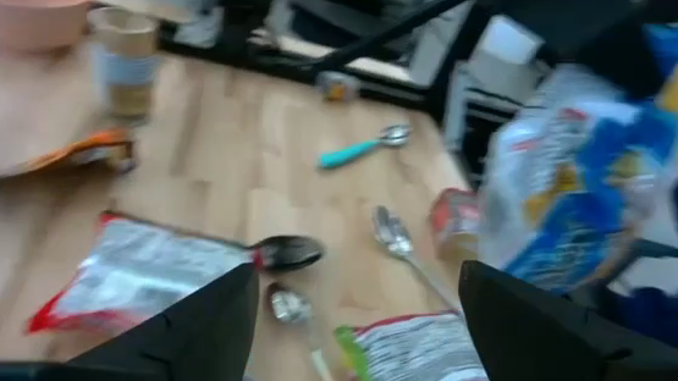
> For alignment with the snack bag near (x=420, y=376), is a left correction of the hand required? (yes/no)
no
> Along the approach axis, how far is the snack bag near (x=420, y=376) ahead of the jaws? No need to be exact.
around 0.13 meters
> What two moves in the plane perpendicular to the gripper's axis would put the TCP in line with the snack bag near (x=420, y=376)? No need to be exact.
0.06 meters right and 0.16 meters down
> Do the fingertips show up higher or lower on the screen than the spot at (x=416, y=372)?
higher
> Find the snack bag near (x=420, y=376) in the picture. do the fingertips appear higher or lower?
higher
